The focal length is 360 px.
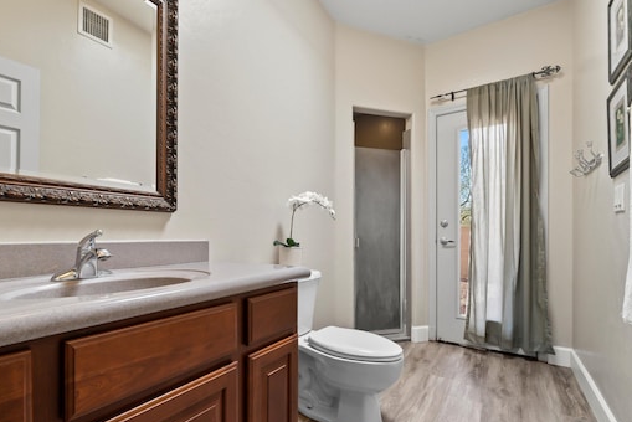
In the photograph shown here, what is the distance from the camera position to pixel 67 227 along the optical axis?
1071 mm

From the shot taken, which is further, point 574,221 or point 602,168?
point 574,221

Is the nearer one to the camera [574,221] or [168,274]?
[168,274]

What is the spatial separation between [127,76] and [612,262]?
2.18 meters

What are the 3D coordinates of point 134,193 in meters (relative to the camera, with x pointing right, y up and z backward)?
(-0.66, 0.06, -1.27)

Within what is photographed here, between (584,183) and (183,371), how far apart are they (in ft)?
8.61

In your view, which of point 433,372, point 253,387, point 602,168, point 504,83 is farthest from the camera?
point 504,83

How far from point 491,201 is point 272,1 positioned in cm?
213

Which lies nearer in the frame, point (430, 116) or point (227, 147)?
point (227, 147)

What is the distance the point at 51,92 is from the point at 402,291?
296 centimetres

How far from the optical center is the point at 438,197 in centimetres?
325

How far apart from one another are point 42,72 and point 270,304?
0.98 meters

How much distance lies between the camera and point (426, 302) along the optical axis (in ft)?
10.7

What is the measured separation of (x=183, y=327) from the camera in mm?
810

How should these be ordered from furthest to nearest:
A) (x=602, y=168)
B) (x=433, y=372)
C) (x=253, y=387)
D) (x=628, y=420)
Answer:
(x=433, y=372) → (x=602, y=168) → (x=628, y=420) → (x=253, y=387)

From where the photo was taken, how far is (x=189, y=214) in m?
1.50

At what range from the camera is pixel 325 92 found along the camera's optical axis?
284 centimetres

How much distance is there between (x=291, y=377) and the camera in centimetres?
125

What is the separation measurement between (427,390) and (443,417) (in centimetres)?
33

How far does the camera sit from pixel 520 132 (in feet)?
9.42

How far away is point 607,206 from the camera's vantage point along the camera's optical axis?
1.88m

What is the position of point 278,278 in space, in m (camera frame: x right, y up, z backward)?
(-0.12, -0.22, -1.15)

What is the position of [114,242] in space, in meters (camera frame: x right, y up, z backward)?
(-0.68, -0.11, -1.17)
